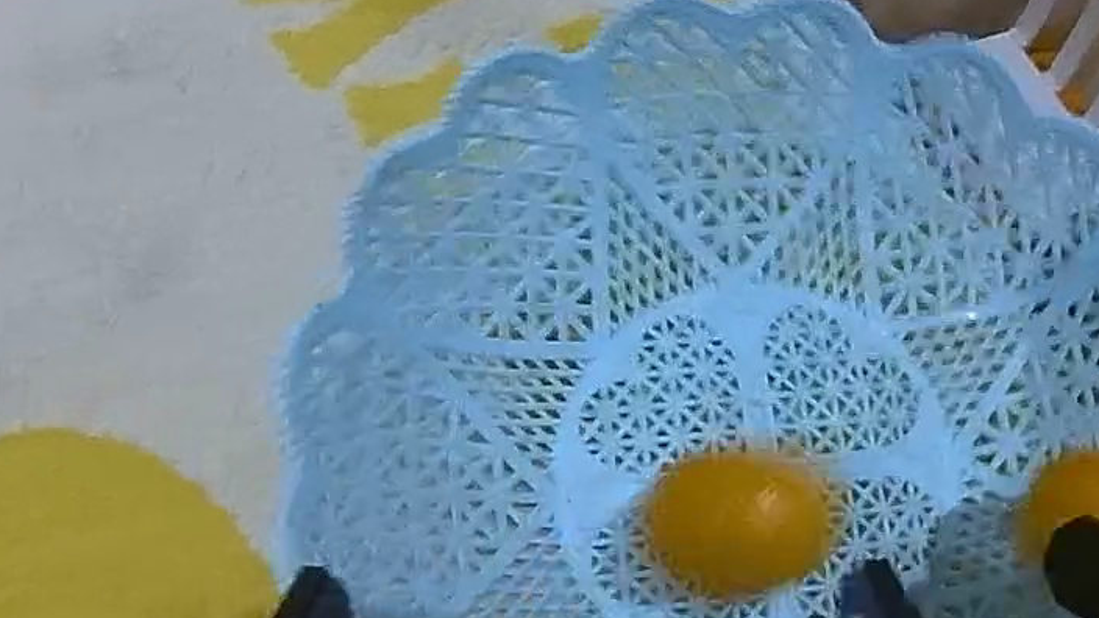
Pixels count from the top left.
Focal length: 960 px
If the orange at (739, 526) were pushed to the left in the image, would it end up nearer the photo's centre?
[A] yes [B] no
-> [A] yes
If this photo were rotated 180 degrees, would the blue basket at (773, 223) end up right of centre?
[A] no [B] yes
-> [A] no
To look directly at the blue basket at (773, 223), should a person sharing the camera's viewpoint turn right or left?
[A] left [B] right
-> [B] right
